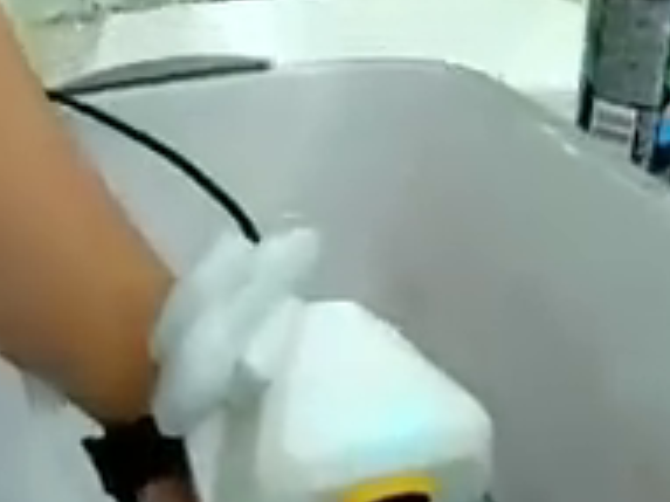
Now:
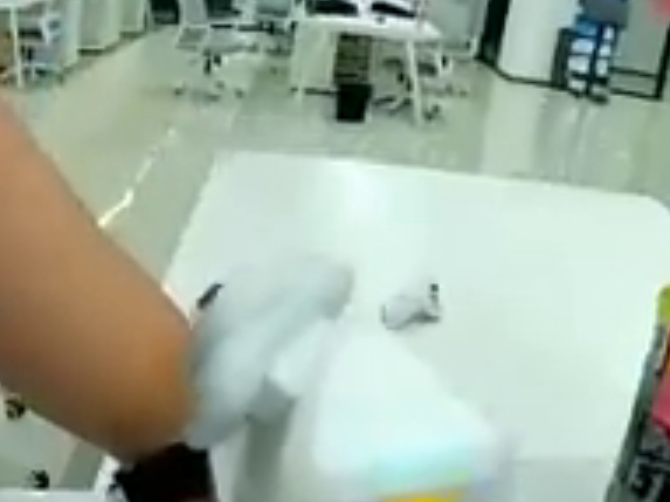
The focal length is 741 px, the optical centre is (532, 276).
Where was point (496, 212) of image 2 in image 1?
[396, 16]
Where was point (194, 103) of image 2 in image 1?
[72, 26]
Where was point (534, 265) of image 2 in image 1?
[444, 46]
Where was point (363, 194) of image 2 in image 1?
[260, 21]
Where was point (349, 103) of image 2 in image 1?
out of view
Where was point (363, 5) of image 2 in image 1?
out of view
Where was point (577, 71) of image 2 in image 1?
out of view
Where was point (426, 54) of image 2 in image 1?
out of view
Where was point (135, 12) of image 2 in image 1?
out of view
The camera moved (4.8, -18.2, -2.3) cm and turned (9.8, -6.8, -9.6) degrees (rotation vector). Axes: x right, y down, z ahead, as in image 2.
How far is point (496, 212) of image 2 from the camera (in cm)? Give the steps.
Same point in image 1: (396, 16)
Lens distortion: too large to triangulate
Depth by eye: about 166.7 cm
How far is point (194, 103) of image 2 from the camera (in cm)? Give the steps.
Same point in image 1: (72, 26)
Lens distortion: too large to triangulate
Depth by eye: about 531.5 cm
